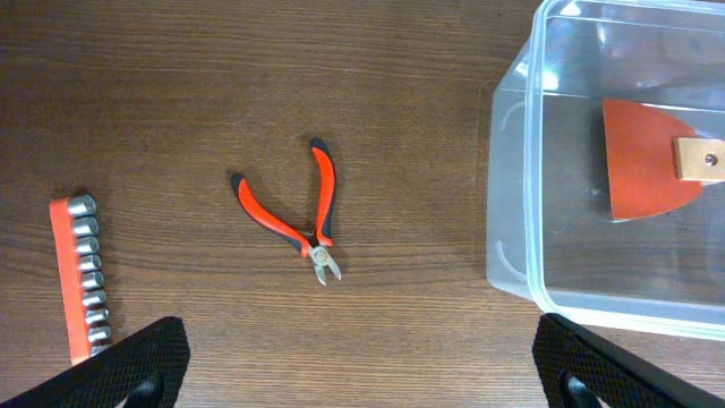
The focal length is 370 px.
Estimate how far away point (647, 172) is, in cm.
29.5
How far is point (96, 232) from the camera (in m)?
0.28
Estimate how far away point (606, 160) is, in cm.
29.7
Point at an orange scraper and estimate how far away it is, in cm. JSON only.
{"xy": [640, 159], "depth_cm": 29.7}
